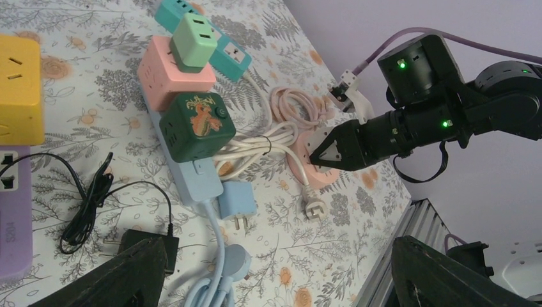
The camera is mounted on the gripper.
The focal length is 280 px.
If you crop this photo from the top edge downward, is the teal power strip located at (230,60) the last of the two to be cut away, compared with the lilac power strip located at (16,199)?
no
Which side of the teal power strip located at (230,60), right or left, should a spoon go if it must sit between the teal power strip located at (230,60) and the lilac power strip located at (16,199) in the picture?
left
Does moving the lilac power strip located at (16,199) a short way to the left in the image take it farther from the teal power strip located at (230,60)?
yes
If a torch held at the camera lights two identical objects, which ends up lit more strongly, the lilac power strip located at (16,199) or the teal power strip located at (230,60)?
the lilac power strip
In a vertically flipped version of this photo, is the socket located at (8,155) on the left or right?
left
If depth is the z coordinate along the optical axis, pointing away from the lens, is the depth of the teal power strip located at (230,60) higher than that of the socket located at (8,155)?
yes
